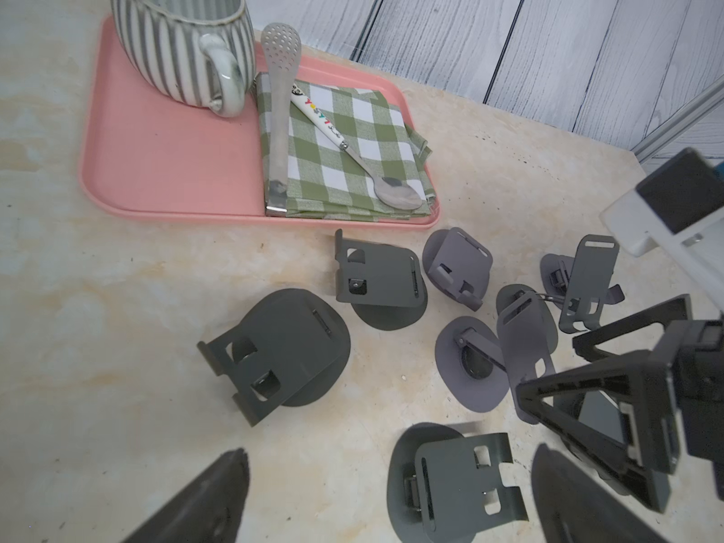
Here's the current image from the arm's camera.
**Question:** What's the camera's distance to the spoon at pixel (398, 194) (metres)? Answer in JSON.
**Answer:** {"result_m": 0.310}

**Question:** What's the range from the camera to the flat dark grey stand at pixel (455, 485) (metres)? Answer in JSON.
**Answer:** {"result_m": 0.206}

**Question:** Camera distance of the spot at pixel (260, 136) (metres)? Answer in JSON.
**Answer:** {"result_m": 0.294}

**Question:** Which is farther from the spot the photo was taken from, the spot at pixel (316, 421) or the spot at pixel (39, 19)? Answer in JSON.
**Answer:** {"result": "spot at pixel (39, 19)"}

